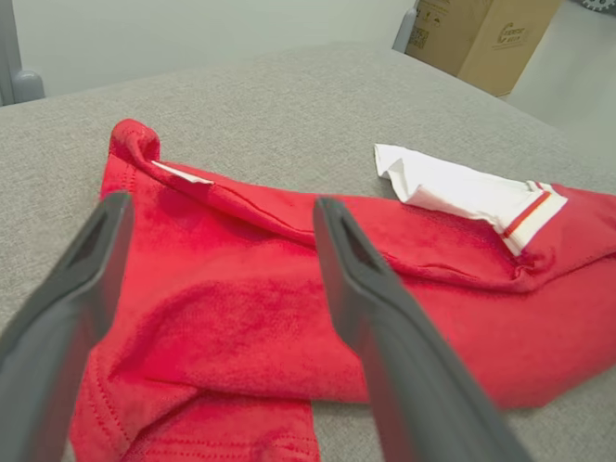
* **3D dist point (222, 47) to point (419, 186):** 24.5 inches.
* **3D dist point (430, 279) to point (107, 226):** 7.9 inches.
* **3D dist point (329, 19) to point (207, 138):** 28.9 inches.
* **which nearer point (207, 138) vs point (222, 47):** Point (207, 138).
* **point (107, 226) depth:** 3.5 inches.
